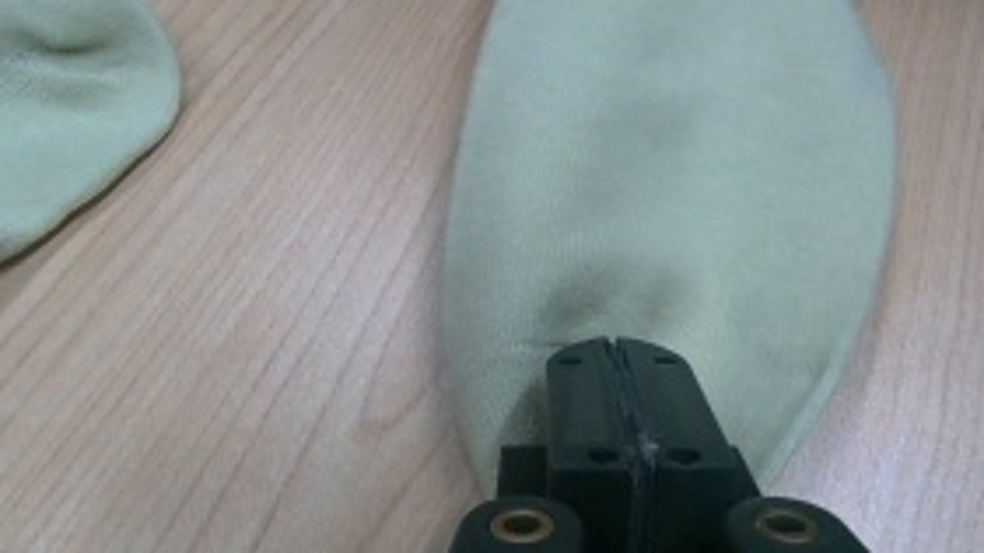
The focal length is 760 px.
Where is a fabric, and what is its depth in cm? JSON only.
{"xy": [677, 183], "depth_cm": 11.9}
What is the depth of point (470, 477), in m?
0.105
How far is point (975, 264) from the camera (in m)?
0.135
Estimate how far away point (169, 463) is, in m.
0.110
